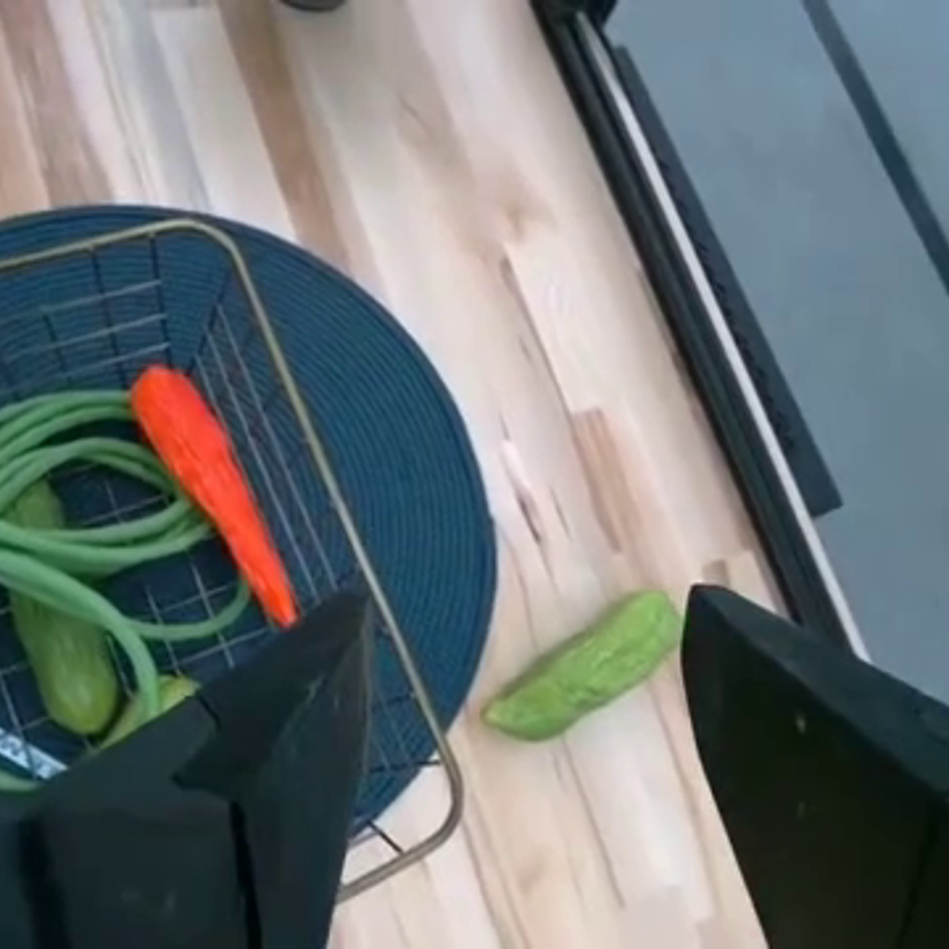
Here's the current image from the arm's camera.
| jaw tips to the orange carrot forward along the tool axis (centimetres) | 30.3 |
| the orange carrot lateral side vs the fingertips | left |
